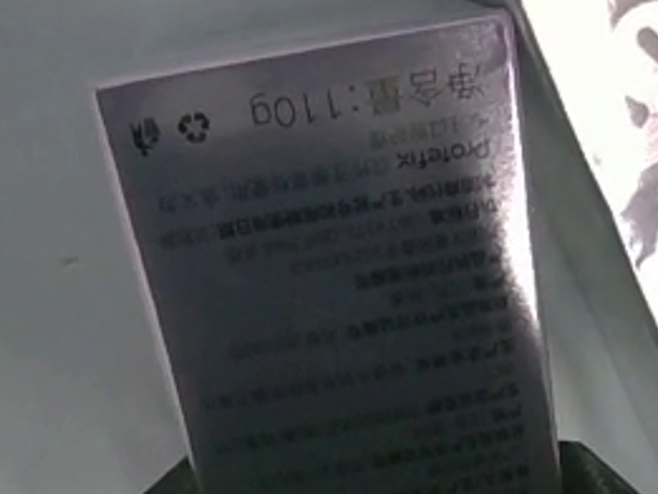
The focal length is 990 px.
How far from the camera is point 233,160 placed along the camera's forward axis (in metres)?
0.103

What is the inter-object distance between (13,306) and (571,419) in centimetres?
8.7

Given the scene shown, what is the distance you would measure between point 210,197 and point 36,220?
1.72 inches

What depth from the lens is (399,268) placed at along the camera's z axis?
0.107m

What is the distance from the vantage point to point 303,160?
0.103m

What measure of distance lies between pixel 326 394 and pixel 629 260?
1.53 inches

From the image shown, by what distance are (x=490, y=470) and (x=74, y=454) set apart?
2.62 inches

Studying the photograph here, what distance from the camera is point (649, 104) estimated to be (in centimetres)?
10.9

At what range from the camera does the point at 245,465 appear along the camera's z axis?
11.1cm

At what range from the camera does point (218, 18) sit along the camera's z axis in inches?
5.21

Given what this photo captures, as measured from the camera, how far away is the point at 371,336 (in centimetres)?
10.9

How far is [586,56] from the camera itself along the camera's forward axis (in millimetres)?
107

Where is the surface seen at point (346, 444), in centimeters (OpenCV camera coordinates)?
(0.2, 2.3, 11.1)

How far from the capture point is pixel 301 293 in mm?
107

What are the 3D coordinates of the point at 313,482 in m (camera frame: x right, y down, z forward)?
(-0.002, 0.027, 0.112)

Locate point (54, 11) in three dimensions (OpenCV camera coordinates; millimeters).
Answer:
(-34, -30, 130)
